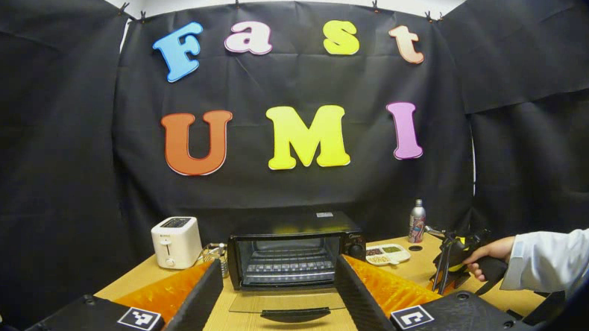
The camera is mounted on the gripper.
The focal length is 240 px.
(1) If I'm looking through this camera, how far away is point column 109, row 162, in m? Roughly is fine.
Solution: roughly 0.79 m
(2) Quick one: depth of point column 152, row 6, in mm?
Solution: roughly 999 mm
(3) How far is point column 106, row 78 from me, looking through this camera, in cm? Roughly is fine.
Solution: roughly 74 cm
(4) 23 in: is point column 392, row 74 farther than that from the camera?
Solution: yes
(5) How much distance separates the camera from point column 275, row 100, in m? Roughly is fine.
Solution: roughly 0.96 m
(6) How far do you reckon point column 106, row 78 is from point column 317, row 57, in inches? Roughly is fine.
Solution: roughly 38 in
